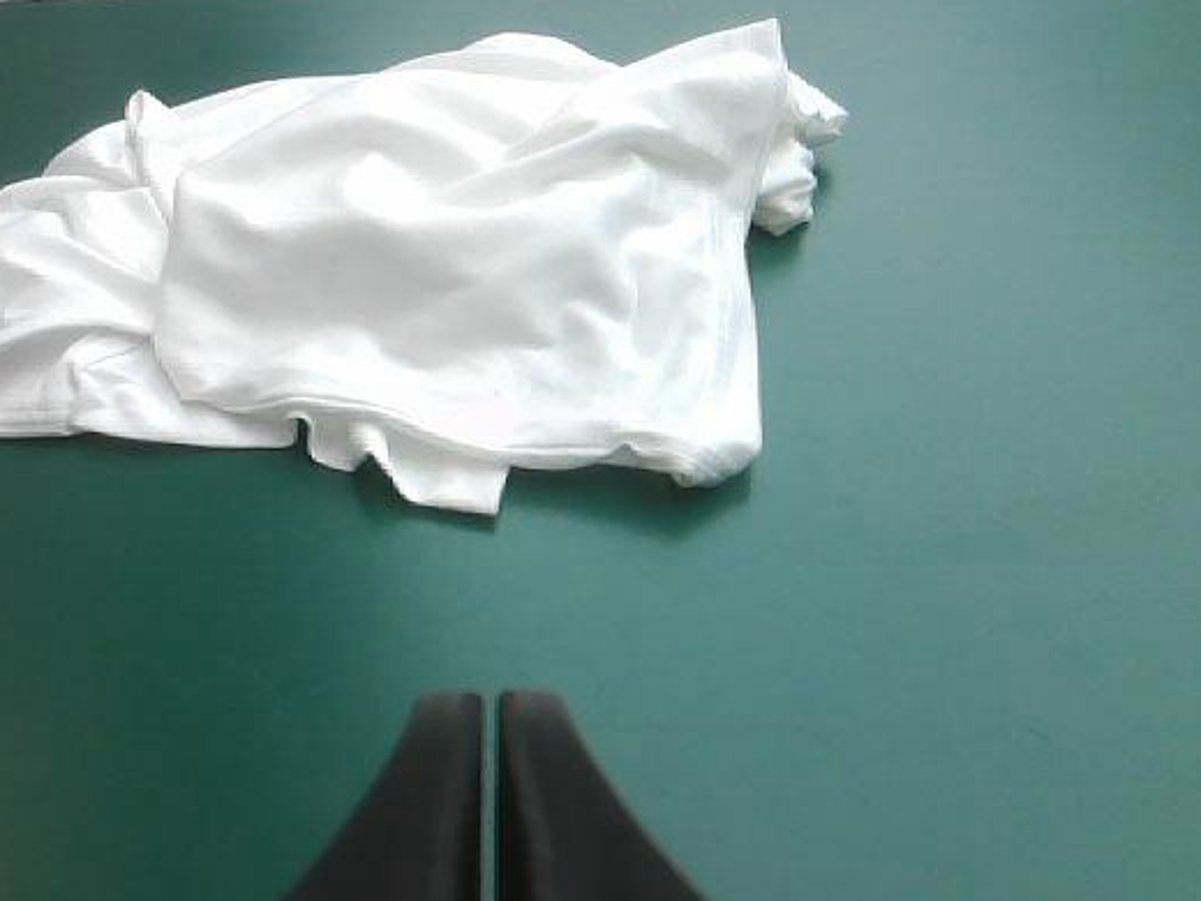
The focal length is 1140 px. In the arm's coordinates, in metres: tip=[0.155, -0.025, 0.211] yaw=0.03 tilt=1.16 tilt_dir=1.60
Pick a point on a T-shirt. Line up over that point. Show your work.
T-shirt: at (423, 276)
Going straight down, the gripper lands: below the image
Gap right in the image ≈ -0.020 m
Gap up in the image ≈ 0.268 m
Image right, in the arm's axes = (cos(yaw), sin(yaw)) = (cos(0.03), sin(0.03)) = (1.000, 0.030)
Image up, in the arm's axes = (-sin(yaw), cos(yaw)) = (-0.030, 1.000)
Move = gap right × image right + gap up × image up = -0.020 × (1.000, 0.030) + 0.268 × (-0.030, 1.000) = (-0.028, 0.267) m
New position = tip + move = (0.155, -0.025) + (-0.028, 0.267) = (0.127, 0.242) m
Distance to move = √((-0.028)² + 0.267²) = 0.268 m
Lined up before the move (within 0.02 m)? 0.268 ≥ 0.02, so no
